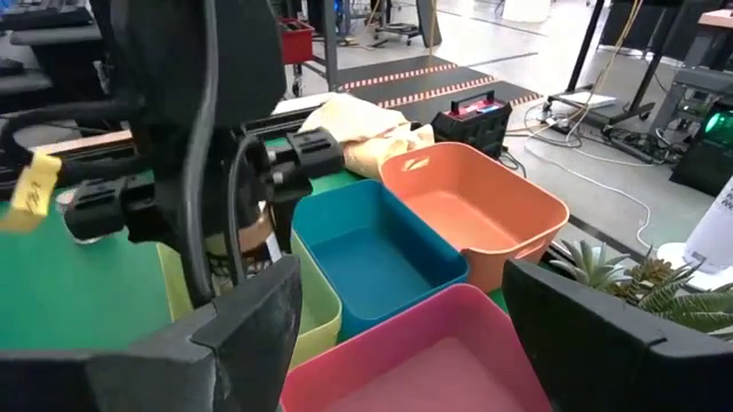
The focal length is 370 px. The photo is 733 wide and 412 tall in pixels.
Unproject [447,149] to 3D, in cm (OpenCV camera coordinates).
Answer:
(10.7, -8.0, 52.2)

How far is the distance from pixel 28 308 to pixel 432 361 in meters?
0.411

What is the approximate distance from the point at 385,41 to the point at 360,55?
0.815 m

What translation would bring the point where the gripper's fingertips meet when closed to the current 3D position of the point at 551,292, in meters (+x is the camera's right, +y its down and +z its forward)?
(0.030, 0.001, -0.025)

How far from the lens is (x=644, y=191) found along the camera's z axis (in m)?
2.287

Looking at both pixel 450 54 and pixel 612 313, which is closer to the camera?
pixel 612 313

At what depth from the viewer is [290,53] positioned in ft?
9.195

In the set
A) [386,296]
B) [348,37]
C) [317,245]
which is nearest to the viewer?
[386,296]

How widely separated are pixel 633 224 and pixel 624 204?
7.99 inches

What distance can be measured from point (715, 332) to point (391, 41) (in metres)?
5.339

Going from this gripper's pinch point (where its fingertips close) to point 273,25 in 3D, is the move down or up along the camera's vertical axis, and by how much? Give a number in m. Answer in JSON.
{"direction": "up", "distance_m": 0.097}

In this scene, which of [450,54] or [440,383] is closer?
[440,383]

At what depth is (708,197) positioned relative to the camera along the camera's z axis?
7.420 ft

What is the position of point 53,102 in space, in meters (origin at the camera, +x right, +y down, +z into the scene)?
(-0.690, -0.227, 0.806)

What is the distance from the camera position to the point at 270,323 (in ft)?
0.271

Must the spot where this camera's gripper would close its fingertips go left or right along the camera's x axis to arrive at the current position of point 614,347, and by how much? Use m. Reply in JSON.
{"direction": "right", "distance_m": 0.033}

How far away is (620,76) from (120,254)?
434.7cm

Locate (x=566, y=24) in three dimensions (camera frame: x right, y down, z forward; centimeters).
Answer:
(273.9, -255.6, 520.1)

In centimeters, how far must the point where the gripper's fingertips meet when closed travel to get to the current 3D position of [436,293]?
22.9

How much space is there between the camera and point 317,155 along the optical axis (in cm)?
25.4

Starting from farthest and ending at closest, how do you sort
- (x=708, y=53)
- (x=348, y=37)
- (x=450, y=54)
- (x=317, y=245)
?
1. (x=348, y=37)
2. (x=450, y=54)
3. (x=708, y=53)
4. (x=317, y=245)

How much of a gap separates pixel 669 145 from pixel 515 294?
10.681 feet

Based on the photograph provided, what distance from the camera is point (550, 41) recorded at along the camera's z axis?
488.3cm

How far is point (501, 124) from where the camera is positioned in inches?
88.41

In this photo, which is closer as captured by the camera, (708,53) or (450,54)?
(708,53)

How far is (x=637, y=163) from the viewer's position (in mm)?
2577

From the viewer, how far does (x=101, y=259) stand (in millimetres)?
440
